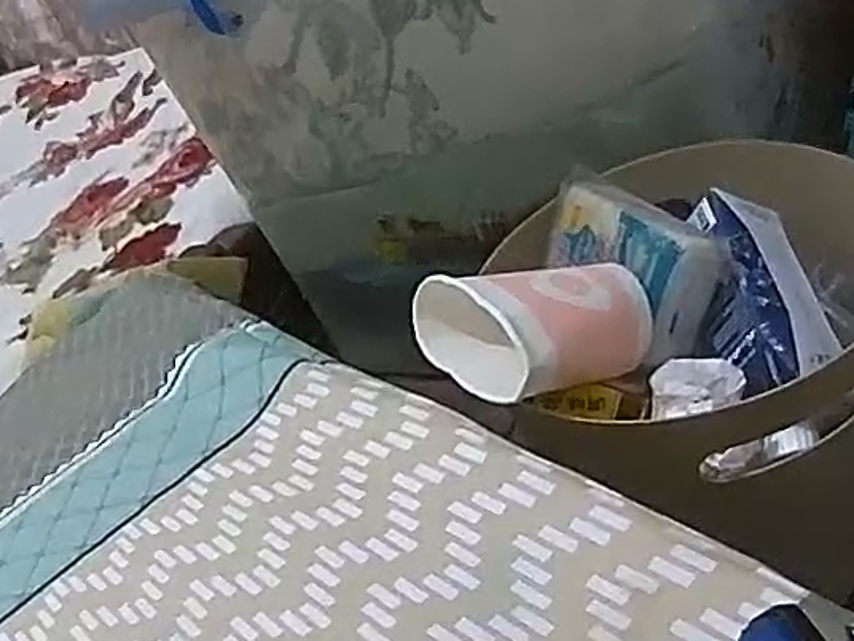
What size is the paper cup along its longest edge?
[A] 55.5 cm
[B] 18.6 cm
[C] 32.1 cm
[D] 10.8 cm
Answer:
D
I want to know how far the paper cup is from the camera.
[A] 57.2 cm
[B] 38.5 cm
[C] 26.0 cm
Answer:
B
